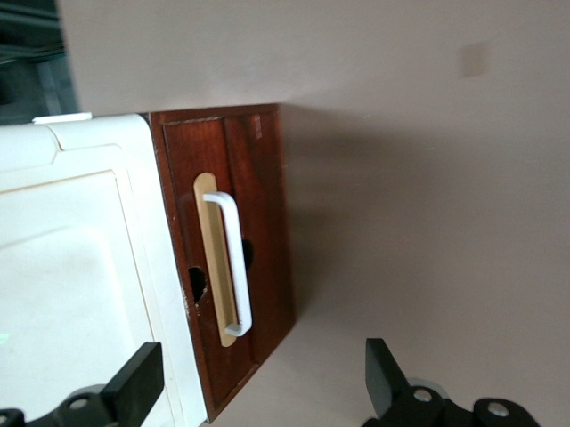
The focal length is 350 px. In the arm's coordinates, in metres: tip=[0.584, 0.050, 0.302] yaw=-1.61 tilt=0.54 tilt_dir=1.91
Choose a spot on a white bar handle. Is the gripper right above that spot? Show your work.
White bar handle: at (233, 262)
Spot straight below the gripper: (399, 183)
Offset right in the image ≈ -0.130 m
Offset up in the image ≈ -0.062 m
Image right, in the arm's axes = (cos(yaw), sin(yaw)) = (cos(-1.61), sin(-1.61)) = (-0.039, -0.999)
Image up, in the arm's axes = (-sin(yaw), cos(yaw)) = (0.999, -0.039)
Move = offset right × image right + offset up × image up = -0.130 × (-0.039, -0.999) + (-0.062) × (0.999, -0.039) = (-0.057, 0.132) m
Target = tip + move = (0.584, 0.050) + (-0.057, 0.132) = (0.527, 0.182) m
Distance to move = √((-0.057)² + 0.132²) = 0.144 m
Lined up (within 0.02 m)? 0.144 ≥ 0.02, so no
